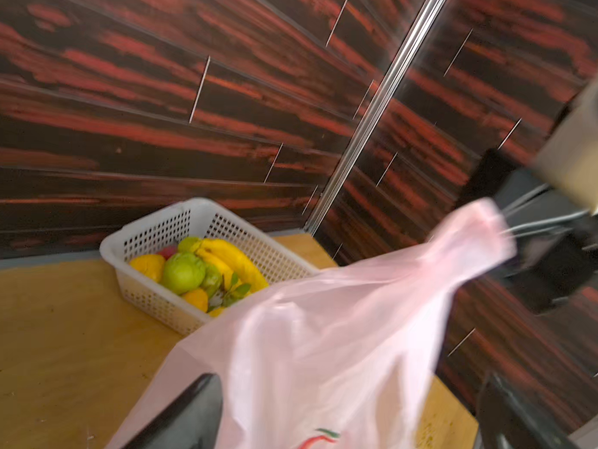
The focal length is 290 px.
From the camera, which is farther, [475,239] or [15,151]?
[15,151]

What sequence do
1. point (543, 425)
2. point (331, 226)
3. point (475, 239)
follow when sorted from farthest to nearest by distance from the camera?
point (331, 226), point (475, 239), point (543, 425)

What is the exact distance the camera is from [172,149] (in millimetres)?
574

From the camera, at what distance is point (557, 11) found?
1.790ft

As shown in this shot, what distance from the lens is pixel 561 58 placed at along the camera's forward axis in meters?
0.543

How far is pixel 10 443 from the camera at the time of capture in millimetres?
370

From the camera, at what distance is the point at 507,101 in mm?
616

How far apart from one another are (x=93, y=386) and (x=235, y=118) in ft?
1.494

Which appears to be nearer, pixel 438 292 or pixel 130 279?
pixel 438 292

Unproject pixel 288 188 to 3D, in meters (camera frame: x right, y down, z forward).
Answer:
(-0.024, -0.096, 0.856)

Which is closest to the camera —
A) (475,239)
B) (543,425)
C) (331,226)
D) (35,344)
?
(543,425)

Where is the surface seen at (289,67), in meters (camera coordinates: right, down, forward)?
(-0.015, -0.296, 0.598)

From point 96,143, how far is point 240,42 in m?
0.271

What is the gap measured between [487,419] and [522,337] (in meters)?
0.748

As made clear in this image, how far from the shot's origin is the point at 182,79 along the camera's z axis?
1.652ft

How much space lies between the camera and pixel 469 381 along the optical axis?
707mm

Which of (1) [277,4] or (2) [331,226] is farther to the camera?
(2) [331,226]

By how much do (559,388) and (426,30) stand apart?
89.6 centimetres

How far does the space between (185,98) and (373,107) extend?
0.532 meters

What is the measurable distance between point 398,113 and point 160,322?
0.744 m

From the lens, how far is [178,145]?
0.574 m

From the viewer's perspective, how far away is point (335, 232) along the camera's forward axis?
0.986m

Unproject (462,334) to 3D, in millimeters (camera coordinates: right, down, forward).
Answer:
(435, 275, 712)
